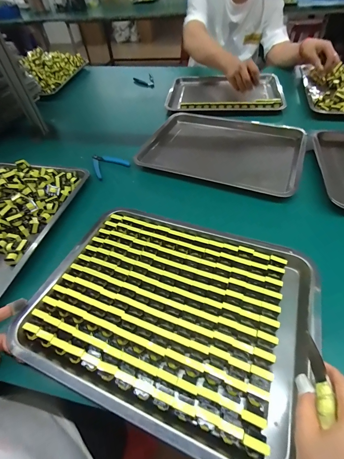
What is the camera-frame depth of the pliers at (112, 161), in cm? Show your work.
Edge pixels: (93, 166), (130, 166)
Real size across the line of sight ≈ 9.9 cm
Size in pixels = 130 − 93 = 37 px
Focal length ≈ 230 px
Depth = focal length × real size ÷ size in pixels = 230 × 9.9 ÷ 37 = 61.5 cm
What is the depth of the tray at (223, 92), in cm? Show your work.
Edge pixels: (166, 98), (284, 96)
Real size across the line of sight ≈ 44.3 cm
Size in pixels = √((284 − 166)² + (98 − 96)²) = 118 px
Depth = focal length × real size ÷ size in pixels = 230 × 44.3 ÷ 118 = 86.3 cm
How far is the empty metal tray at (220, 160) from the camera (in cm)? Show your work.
Edge pixels: (149, 139), (301, 172)
Real size across the line of sight ≈ 42.0 cm
Size in pixels = √((301 − 149)² + (172 − 139)²) = 156 px
Depth = focal length × real size ÷ size in pixels = 230 × 42.0 ÷ 156 = 61.9 cm
